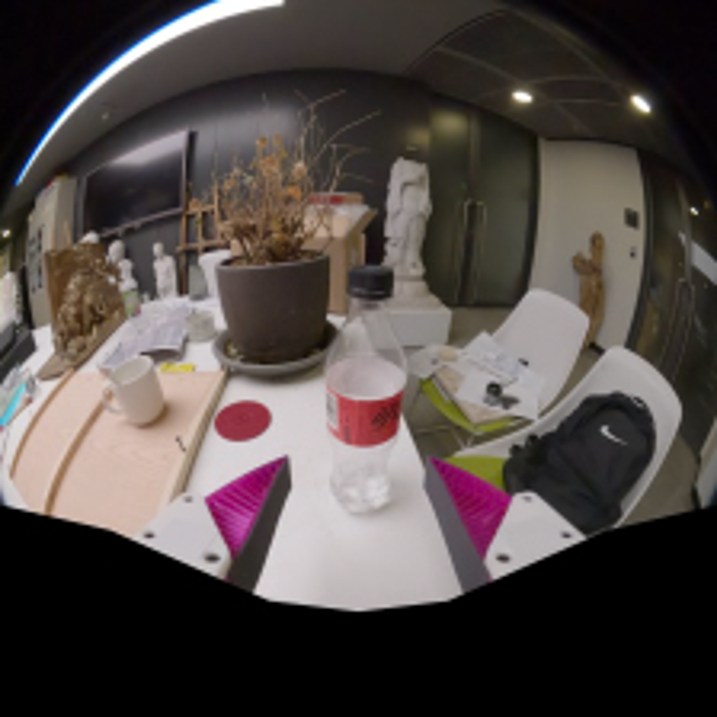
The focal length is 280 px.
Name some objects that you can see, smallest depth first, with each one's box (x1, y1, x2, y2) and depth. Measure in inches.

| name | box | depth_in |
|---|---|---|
| clear plastic bottle | [326, 266, 407, 512] | 7.4 |
| white mug | [102, 355, 163, 426] | 12.1 |
| red round coaster | [214, 400, 272, 442] | 15.2 |
| white chair | [410, 288, 589, 448] | 36.1 |
| white statue | [384, 157, 439, 304] | 74.1 |
| white statue | [154, 243, 179, 301] | 74.8 |

